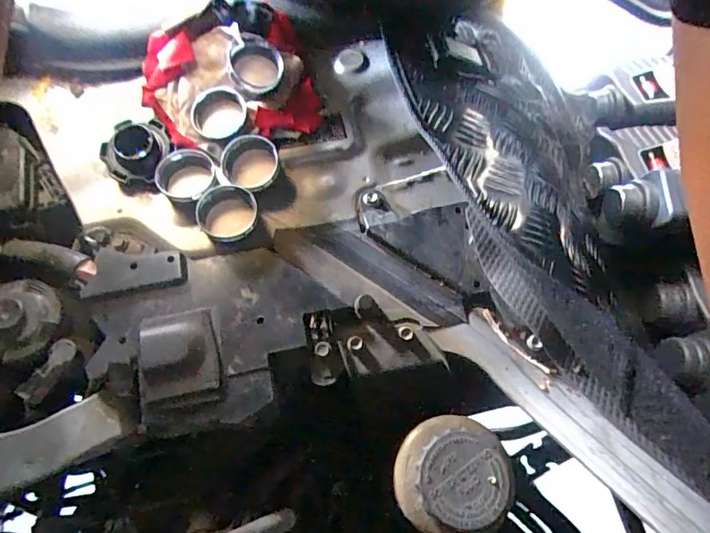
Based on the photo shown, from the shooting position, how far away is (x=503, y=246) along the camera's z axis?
39.5 cm

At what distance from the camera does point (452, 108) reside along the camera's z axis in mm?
472

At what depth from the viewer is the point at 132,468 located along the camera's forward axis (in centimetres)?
44.6

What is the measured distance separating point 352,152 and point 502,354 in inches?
8.98

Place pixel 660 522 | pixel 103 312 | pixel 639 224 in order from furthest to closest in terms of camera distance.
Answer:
1. pixel 639 224
2. pixel 103 312
3. pixel 660 522

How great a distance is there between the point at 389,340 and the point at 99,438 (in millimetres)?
234

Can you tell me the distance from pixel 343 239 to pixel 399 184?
0.280ft

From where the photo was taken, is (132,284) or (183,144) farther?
(183,144)

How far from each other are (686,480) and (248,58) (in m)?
0.497

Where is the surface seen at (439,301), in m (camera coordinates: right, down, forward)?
(0.070, 0.029, 0.400)

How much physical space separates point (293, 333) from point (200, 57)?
0.958 ft

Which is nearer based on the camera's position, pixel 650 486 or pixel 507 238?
pixel 650 486

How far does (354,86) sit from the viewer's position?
485 mm

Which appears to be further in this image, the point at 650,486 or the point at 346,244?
the point at 346,244

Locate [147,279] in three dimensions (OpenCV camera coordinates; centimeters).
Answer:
(-16.8, 1.1, 39.2)

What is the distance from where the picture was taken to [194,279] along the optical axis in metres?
0.393

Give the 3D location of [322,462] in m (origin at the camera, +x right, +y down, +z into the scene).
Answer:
(-0.032, 0.190, 0.468)

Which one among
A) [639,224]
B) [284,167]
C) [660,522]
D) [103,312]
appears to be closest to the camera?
[660,522]

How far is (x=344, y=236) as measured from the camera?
16.58 inches

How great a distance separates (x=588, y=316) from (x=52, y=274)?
0.433 metres

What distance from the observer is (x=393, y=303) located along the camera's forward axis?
398mm

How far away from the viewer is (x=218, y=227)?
425mm

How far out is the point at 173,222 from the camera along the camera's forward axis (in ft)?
1.421
